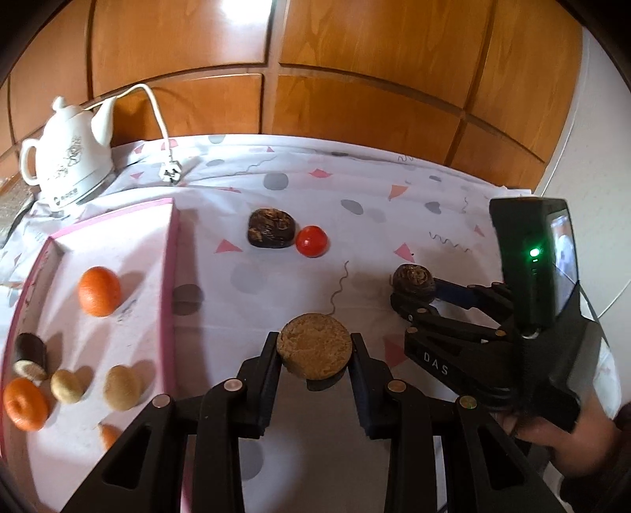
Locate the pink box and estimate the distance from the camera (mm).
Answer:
(170, 276), 164 mm

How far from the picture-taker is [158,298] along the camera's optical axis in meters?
0.13

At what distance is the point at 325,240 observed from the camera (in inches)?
8.56

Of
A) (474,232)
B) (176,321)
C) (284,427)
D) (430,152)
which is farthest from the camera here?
(430,152)

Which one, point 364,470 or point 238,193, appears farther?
point 238,193

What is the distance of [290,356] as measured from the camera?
0.10 metres

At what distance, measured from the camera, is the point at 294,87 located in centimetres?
31.1

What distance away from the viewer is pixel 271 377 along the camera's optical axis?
0.09m

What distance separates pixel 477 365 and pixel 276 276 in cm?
15.9

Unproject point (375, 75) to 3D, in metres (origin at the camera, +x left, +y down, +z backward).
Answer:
(-0.105, -0.335, -0.292)

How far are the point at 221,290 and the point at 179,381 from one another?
77 millimetres

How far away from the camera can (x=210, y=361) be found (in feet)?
0.46

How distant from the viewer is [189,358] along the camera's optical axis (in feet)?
0.45

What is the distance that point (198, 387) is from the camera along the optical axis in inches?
4.96

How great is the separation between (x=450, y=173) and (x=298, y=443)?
0.53 metres

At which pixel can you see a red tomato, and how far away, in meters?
(312, 241), 0.210 meters

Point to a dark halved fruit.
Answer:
(30, 353)

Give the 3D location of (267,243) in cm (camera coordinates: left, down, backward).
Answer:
(4.0, -2.8, -21.1)

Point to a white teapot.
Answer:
(69, 158)

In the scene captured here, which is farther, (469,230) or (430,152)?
(430,152)

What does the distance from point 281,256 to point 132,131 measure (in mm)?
418
